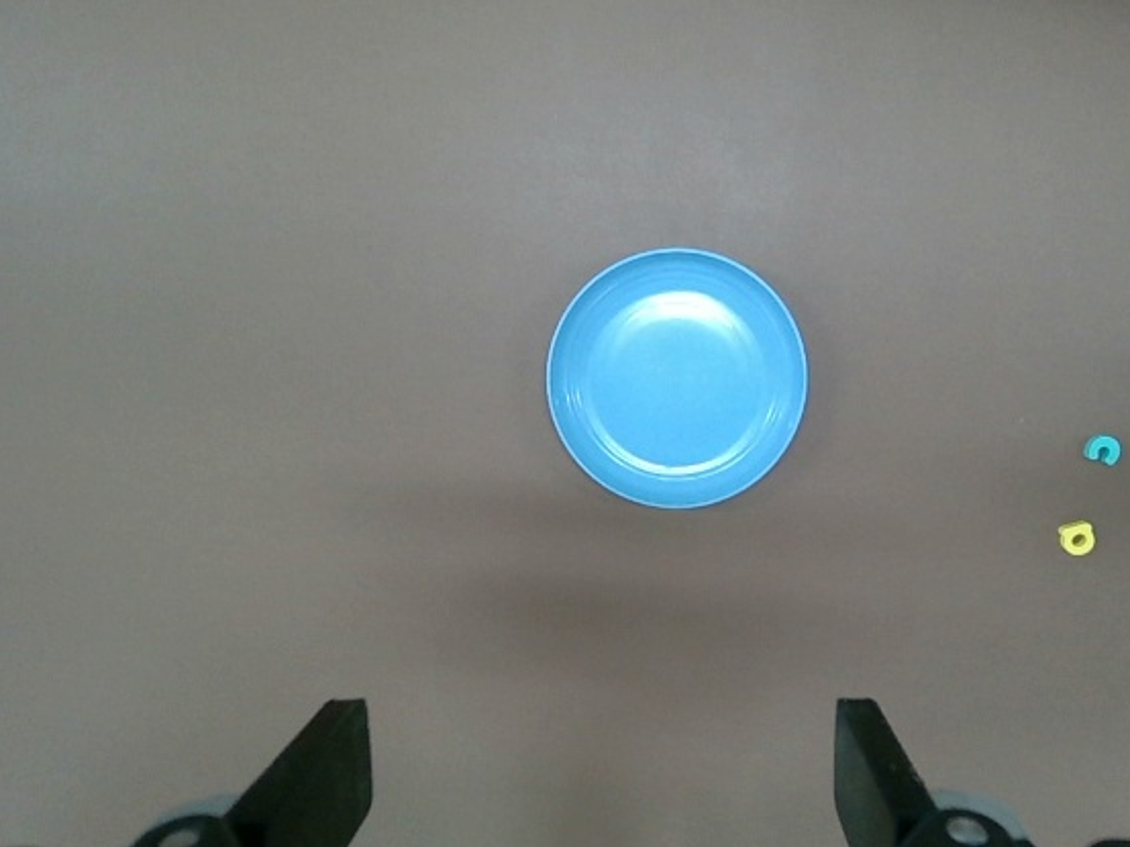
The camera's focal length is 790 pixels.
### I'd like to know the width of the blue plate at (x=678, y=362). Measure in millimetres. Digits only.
196

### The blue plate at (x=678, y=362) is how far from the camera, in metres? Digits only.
0.613

